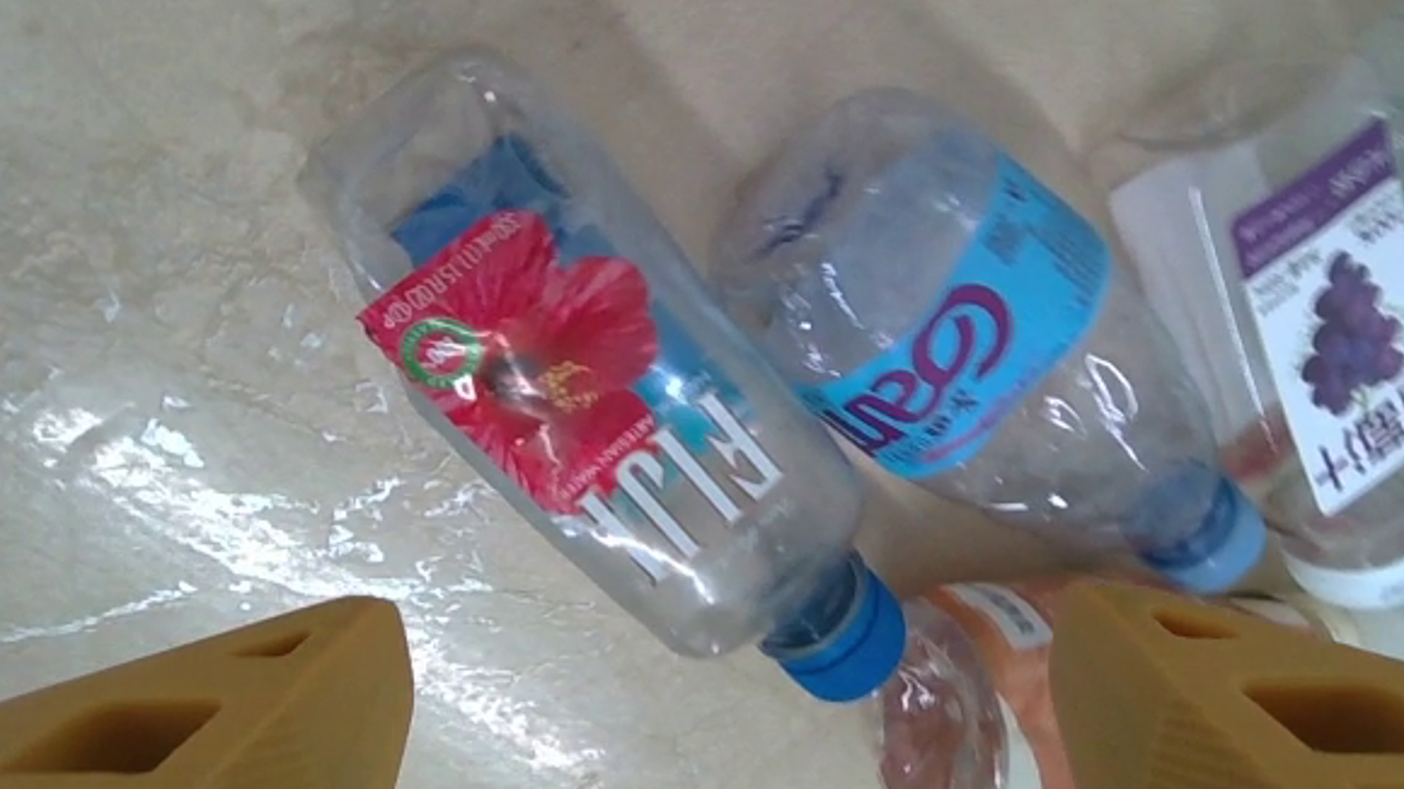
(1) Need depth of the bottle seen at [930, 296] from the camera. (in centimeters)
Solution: Estimated at 18 centimeters.
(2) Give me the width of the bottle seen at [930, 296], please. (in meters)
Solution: Roughly 0.06 meters.
